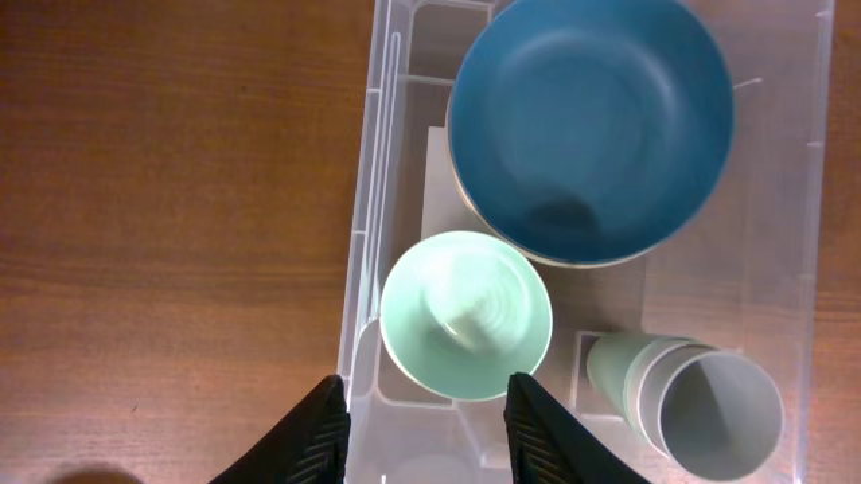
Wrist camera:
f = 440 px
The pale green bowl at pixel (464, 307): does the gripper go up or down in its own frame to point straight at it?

Move the gripper down.

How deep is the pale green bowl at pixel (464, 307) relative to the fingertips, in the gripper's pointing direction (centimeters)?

22.8 centimeters ahead.

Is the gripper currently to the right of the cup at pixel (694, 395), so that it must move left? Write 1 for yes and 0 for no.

0

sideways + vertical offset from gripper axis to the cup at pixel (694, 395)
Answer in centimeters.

Move 18.6 centimeters right and 15.9 centimeters down.

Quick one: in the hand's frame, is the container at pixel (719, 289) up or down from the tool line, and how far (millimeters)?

Shift 142 millimeters down.

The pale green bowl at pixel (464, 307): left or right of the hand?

Pretty sure it's right.

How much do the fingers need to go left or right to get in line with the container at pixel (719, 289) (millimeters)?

Something like 264 millimeters right.

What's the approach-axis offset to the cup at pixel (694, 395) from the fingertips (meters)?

0.156 meters ahead.

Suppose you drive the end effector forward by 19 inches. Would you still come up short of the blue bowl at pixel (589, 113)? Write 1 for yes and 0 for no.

0

